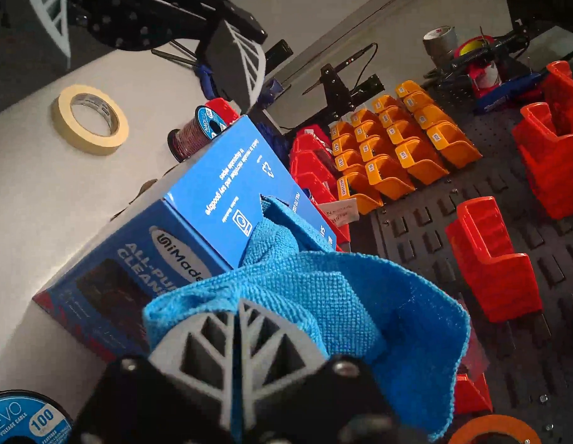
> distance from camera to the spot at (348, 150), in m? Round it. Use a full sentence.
The z-distance from the camera to the spot at (348, 150) is 0.85 m.
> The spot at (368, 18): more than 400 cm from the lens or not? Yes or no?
No.
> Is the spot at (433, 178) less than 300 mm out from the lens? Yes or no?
No.
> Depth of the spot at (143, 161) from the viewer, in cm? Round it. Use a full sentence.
The distance from the camera to the spot at (143, 161) is 48 cm.
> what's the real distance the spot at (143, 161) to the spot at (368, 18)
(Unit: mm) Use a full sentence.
From the spot at (143, 161) to the spot at (368, 18) it is 2298 mm.
